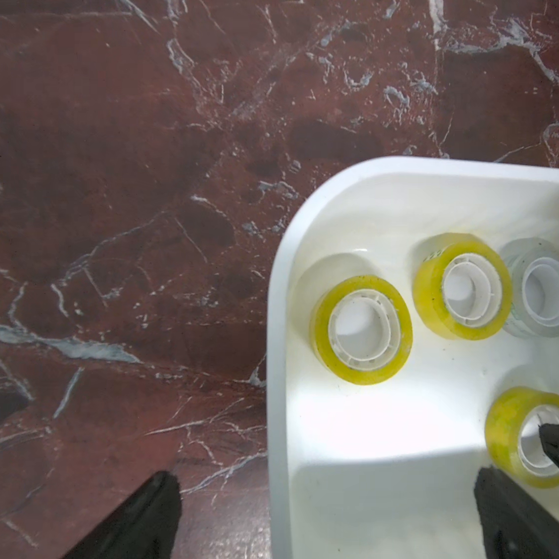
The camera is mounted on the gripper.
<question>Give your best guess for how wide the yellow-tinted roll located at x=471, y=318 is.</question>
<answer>2.0 in</answer>
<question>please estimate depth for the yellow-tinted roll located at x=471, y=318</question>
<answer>6.9 in</answer>
